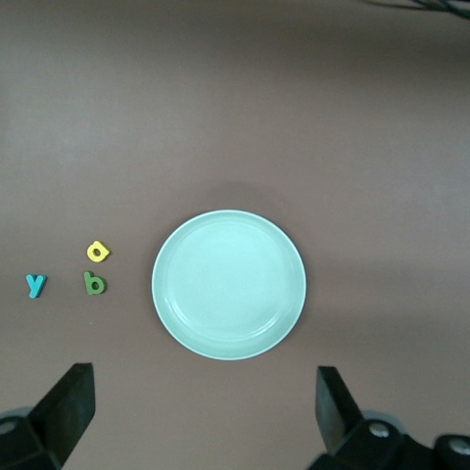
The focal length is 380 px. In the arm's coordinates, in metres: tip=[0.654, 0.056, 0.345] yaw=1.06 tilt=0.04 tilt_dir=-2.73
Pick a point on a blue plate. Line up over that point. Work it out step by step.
Blue plate: at (229, 273)
Spot straight below the gripper: (231, 258)
Gap right in the image ~ -0.003 m
Gap up in the image ~ -0.021 m
Image right, in the arm's axes = (cos(yaw), sin(yaw)) = (cos(1.06), sin(1.06)) = (0.489, 0.872)
Image up, in the arm's axes = (-sin(yaw), cos(yaw)) = (-0.872, 0.489)
Move = gap right * image right + gap up * image up = -0.003 * (0.489, 0.872) + (-0.021) * (-0.872, 0.489) = (0.017, -0.013) m
New position = tip + move = (0.654, 0.056) + (0.017, -0.013) = (0.671, 0.043) m
Distance to move = sqrt(0.017**2 + (-0.013)**2) = 0.021 m
Lined up before moving (within 0.02 m)? 0.021 >= 0.02, so no
